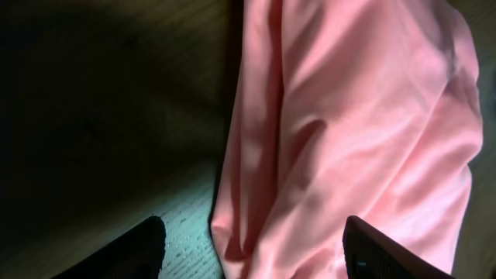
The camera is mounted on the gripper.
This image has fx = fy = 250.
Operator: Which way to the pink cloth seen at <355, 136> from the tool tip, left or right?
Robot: right
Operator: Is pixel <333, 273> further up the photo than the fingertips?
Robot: no
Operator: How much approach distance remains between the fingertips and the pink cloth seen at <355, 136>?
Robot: approximately 3.3 cm
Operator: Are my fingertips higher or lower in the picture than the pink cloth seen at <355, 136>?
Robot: lower
